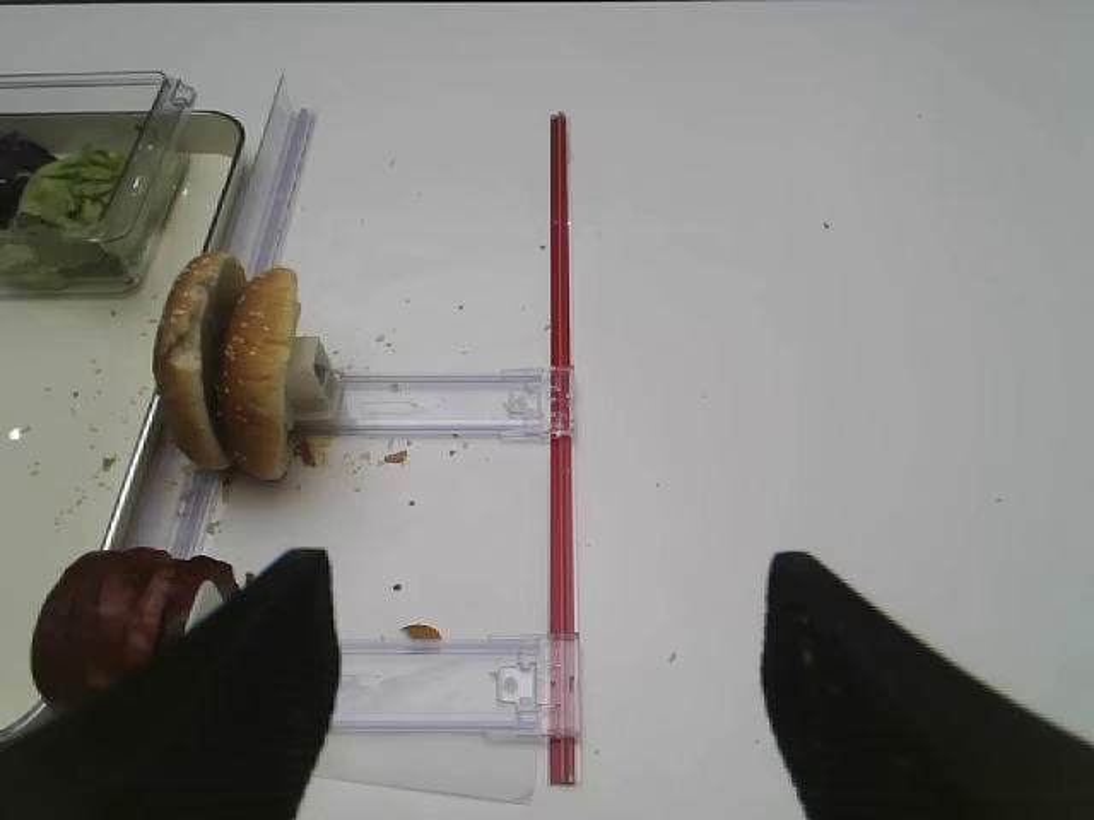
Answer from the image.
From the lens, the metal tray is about 40 centimeters away.
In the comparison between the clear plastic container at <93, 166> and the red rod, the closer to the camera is the red rod.
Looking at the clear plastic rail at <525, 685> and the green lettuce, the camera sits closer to the clear plastic rail.
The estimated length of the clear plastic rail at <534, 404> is 11 centimeters.
